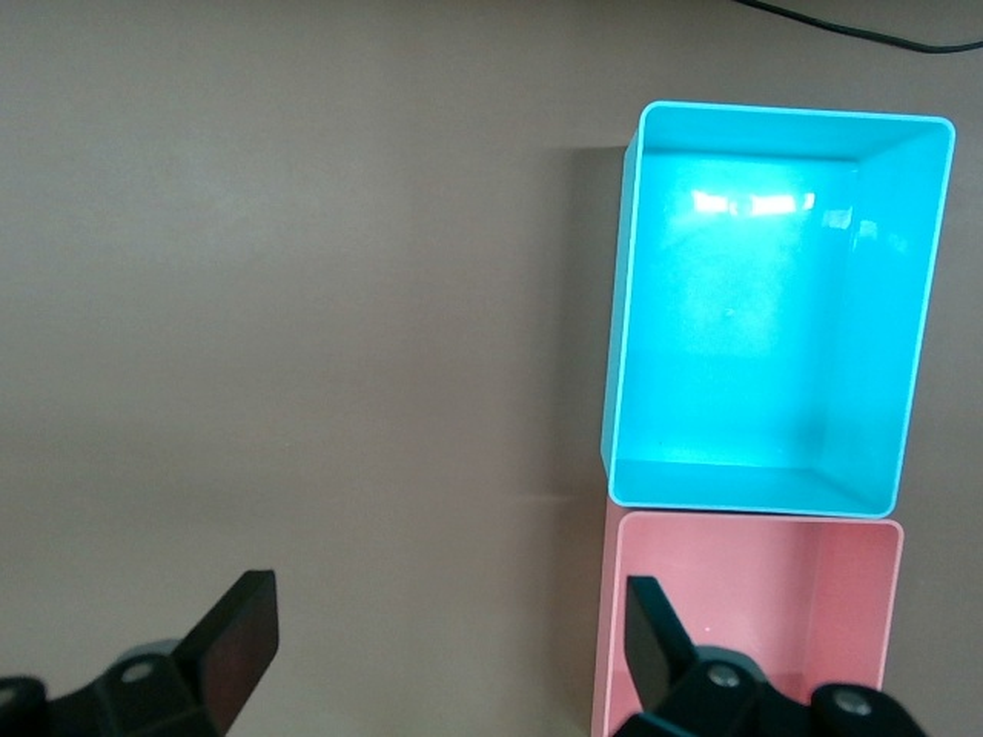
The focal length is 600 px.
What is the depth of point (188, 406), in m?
0.59
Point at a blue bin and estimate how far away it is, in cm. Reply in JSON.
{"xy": [779, 234], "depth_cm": 56.0}
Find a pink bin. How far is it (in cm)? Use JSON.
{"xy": [793, 591], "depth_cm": 60.7}
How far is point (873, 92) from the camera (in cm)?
53.8
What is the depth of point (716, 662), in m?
0.11
